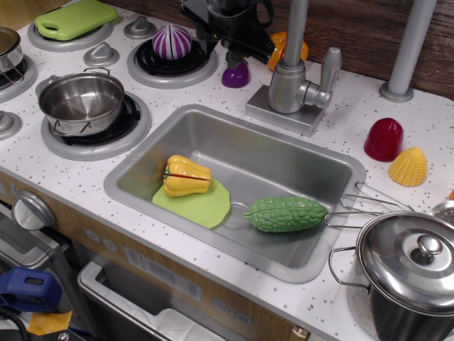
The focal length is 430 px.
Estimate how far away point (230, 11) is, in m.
0.348
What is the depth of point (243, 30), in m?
0.399
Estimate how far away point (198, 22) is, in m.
0.413
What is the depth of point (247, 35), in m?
0.398
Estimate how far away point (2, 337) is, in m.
0.259
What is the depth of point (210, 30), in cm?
41.6
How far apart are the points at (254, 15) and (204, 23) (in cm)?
4.8
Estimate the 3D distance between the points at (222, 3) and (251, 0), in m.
0.028
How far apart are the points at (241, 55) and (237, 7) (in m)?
0.070
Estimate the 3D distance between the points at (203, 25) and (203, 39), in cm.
1.8
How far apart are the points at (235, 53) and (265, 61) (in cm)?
3.0
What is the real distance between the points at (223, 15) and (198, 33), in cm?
7.4
